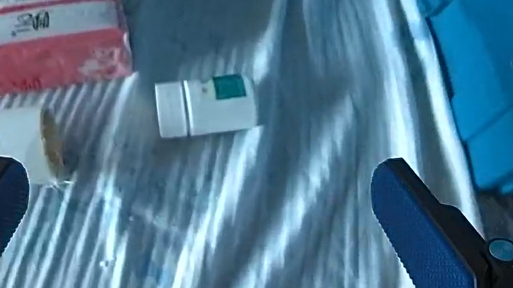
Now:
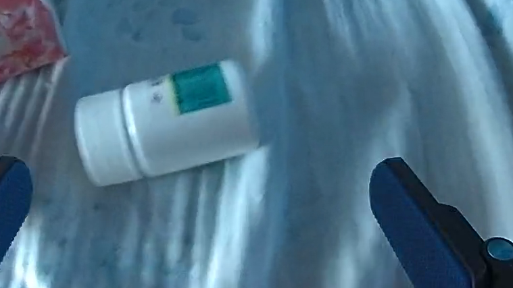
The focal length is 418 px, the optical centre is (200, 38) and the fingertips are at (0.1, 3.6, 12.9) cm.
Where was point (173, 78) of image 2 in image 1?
[214, 79]
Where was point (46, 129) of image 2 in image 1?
[122, 104]
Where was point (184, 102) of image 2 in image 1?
[219, 93]
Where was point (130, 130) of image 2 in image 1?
[187, 106]
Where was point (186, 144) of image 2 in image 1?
[217, 118]
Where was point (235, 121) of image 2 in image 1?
[245, 108]
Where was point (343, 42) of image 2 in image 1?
[316, 70]
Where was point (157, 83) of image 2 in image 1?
[204, 81]
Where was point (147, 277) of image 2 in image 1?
[182, 197]
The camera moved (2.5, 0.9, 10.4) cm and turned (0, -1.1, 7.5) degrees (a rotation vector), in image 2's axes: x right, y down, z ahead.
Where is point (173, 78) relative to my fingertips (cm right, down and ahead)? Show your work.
In image 1: (214, 79)
Lens distortion: small
With the camera's turn undone = (214, 79) rotated by (0, 1.1, -7.5) degrees = (227, 76)
Disparity in x = 227 − 173 = 54 px
Pixels from centre = 227 − 200 = 27 px
Depth = (focal length × move right − pixels from centre × move ahead) / disparity = (418 × 2.5 − 27 × 10.4) / 54 = (1045 − 280.8) / 54 = 764.2 / 54 = 14.2 cm
Right of the camera = (x − centre x) × depth / focal length = (173 − 200) × 14.2 / 418 = -0.9 cm
Down from the camera = (y − centre y) × depth / focal length = (78 − 38) × 14.2 / 418 = 1.4 cm
From the fingertips = (right, down, depth) − fingertips = (-0.9, 1.4, 14.2) − (0.1, 3.6, 12.9) = (-1.0, -2.2, 1.3) cm
Is that point where the fingertips would close? no
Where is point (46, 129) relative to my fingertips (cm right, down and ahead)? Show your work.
In image 1: (122, 104)
Lens distortion: too large to triangulate
Depth ≈ 16.5 cm
Right of the camera ≈ -6.5 cm
Down from the camera ≈ 3.9 cm
From the fingertips = (right, down, depth) − fingertips = (-6.5, 3.9, 16.5) − (0.1, 3.6, 12.9) = (-6.6, 0.3, 3.6) cm
Is that point where the fingertips would close? no
